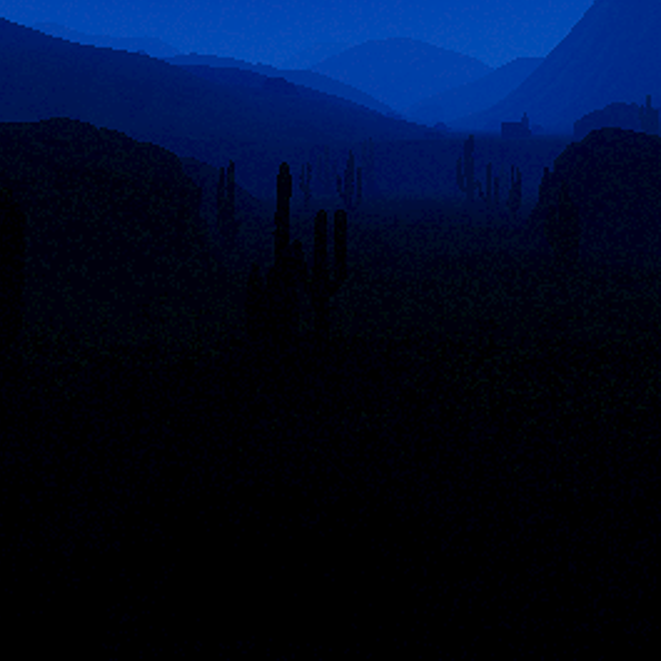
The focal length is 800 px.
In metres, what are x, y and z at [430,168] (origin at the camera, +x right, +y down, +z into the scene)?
(9.89, -15.75, 78.16)

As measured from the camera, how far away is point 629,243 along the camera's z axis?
113 ft

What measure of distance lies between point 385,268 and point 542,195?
14.2 meters

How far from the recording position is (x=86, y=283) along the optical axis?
2296cm

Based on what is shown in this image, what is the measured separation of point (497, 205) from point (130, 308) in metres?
39.2

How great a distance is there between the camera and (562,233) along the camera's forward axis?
2720 cm

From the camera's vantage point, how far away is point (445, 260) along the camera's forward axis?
28.6m

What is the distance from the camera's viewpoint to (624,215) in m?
34.9

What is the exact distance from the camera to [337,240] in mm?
14760

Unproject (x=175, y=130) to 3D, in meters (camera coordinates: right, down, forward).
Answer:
(-14.67, -18.49, 73.12)

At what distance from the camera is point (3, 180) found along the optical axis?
81.6ft

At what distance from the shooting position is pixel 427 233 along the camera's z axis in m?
38.3

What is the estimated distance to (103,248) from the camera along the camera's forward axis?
2390 centimetres

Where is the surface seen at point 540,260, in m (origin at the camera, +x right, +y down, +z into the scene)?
(7.46, -2.50, 29.19)

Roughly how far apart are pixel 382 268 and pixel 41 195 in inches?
452
